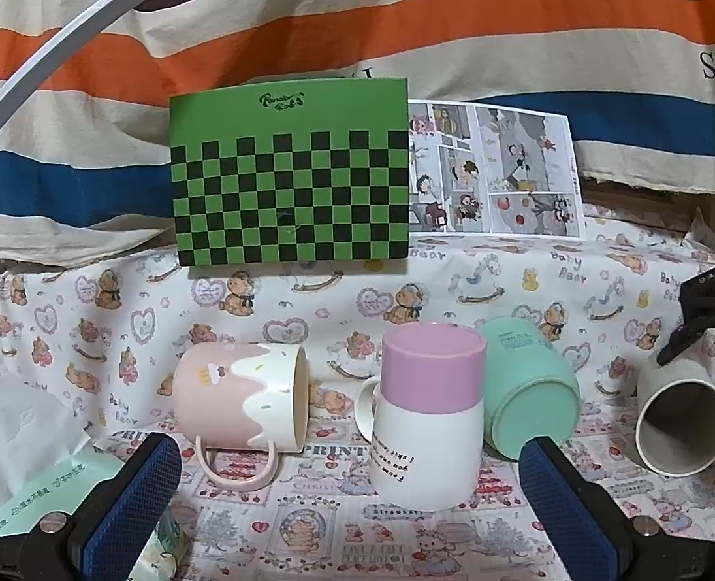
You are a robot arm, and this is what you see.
(1) Can you tell how far the surface at (133, 278) is from the camera in centimetres?
Solution: 31.6
(2) Range to the surface at (473, 446) in centimetres?
Solution: 23.0
(3) Compute the norm of the vector from the surface at (311, 540) to the surface at (249, 425). Give it in centimetres.
Solution: 9.0
